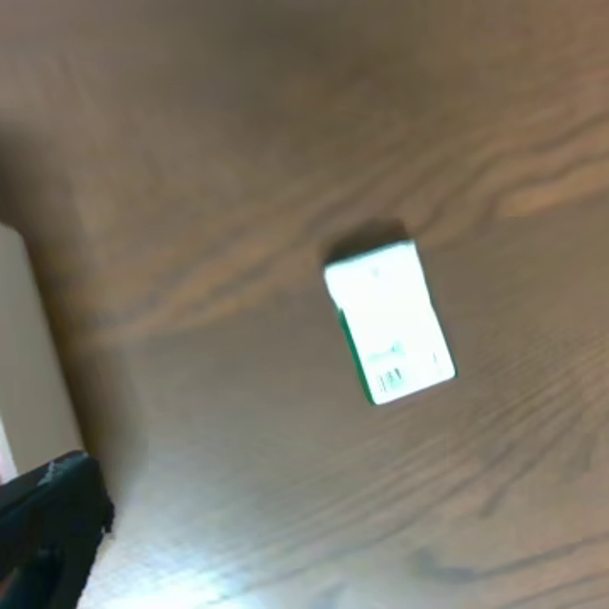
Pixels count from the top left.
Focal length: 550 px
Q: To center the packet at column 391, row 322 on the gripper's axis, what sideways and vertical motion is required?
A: Right by 1.7 cm, down by 7.3 cm.
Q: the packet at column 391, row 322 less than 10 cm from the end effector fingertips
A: Nope.
